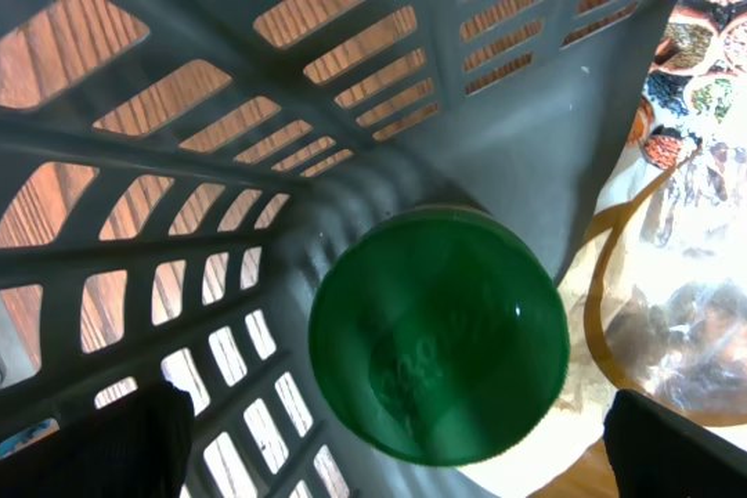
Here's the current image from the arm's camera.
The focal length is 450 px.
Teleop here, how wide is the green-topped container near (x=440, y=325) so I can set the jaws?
That'd be about 6.4 centimetres.
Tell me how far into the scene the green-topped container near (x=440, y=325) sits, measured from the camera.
It's roughly 11.3 centimetres from the lens.
